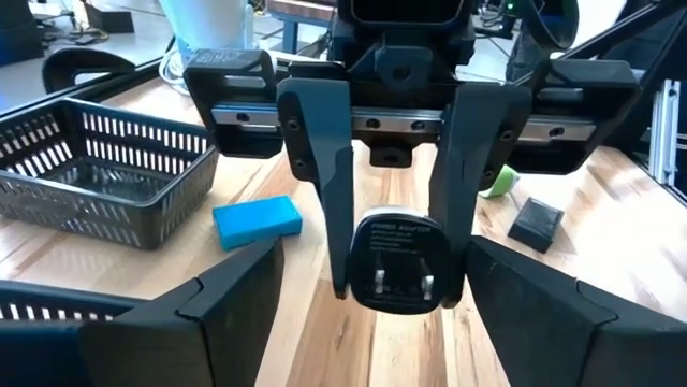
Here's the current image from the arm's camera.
Question: Where's the black block seen at (538, 220) relative to the claw, left or right?
Answer: right

Question: The tray seen at (108, 168) closer than 47cm to the fingertips?
Answer: yep

Question: From the wrist camera view, how far is the blue block seen at (253, 220) from the fingertips (centimeters)? A rough figure will do. Number only.
Answer: 17

Question: How far does the arm still need to advance before the fingertips are even with the black block seen at (538, 220) (centimeters)? A rough figure will do. Number only.
Answer: 20

